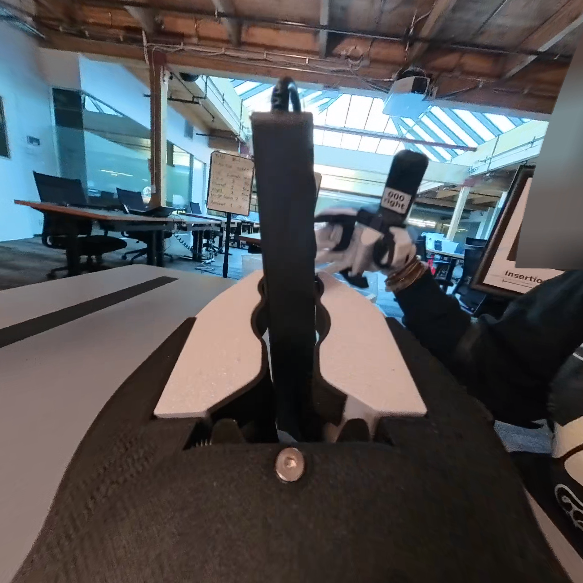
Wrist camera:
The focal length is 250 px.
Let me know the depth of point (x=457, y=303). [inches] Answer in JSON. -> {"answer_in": 15.3}
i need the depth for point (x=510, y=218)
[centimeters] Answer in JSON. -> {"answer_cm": 57.2}
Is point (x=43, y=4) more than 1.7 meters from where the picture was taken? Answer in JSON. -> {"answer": true}
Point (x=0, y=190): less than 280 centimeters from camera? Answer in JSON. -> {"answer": false}
